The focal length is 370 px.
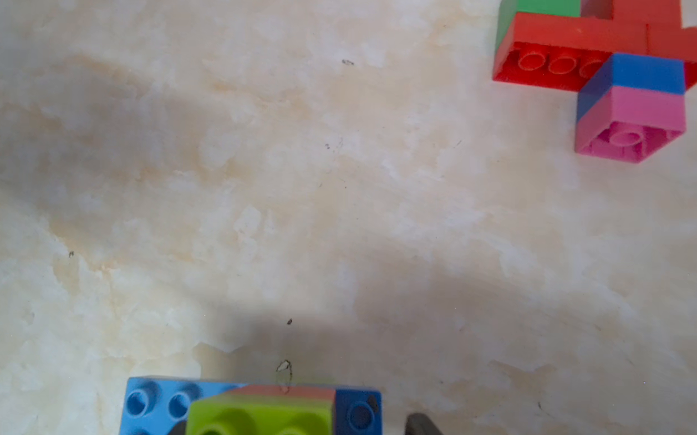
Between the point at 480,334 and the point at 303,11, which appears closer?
the point at 480,334

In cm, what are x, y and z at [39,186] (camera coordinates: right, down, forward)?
(-20.2, -1.9, 21.9)

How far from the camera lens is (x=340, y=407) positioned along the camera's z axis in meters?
0.128

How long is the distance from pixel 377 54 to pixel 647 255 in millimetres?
182

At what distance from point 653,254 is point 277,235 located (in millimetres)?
195

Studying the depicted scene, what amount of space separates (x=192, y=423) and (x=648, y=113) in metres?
0.232

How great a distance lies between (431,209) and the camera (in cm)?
21.7

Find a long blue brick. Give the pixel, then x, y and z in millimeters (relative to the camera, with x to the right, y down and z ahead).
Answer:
[152, 425], at (-66, 65, 116)

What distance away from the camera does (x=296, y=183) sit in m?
0.222

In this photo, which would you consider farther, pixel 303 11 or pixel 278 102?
pixel 303 11

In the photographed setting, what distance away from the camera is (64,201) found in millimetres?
216

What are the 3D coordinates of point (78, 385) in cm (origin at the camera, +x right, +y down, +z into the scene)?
(-14.7, 8.5, 18.2)

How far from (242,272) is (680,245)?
0.227 meters

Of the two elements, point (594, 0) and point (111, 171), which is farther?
point (594, 0)

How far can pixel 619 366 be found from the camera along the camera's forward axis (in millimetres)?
192

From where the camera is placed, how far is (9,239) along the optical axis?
208 millimetres

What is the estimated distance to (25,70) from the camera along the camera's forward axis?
0.248m

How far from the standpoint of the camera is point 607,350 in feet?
0.639
